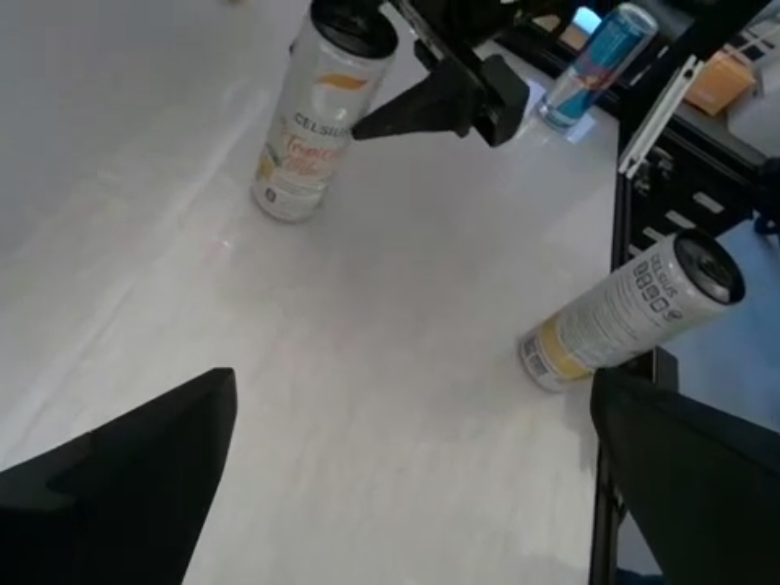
How far apart are the fingertips and the can at (676, 286)?
(A) 0.27 m
(B) 0.81 m
(C) 0.47 m
(D) 1.40 m
A
